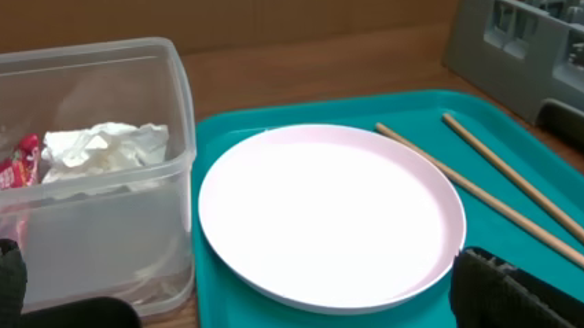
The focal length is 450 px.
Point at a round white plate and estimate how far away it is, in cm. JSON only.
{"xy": [331, 214], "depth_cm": 33.5}
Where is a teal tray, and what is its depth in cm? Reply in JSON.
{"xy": [249, 324], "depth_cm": 26.5}
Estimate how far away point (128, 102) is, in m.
0.402
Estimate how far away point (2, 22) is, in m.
0.550
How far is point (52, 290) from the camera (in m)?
0.264
